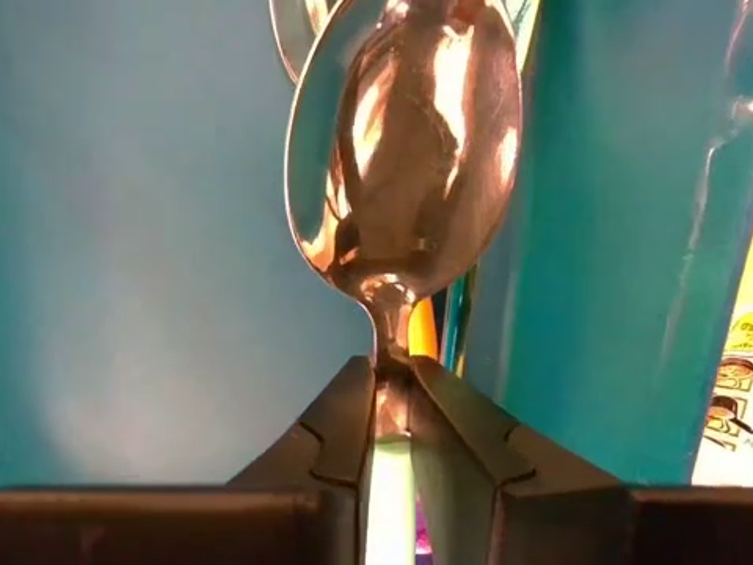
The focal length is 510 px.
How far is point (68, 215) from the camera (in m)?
0.132
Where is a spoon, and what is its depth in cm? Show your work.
Location: (405, 124)
Opposite edges: (289, 218), (501, 218)
Apparent span = 501 - 289 = 212 px
Actual span: about 4.1 cm
Depth = focal length * actual span / apparent span = 510 * 4.1 / 212 = 9.9 cm
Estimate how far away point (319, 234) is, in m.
0.095
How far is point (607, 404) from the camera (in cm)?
13.3
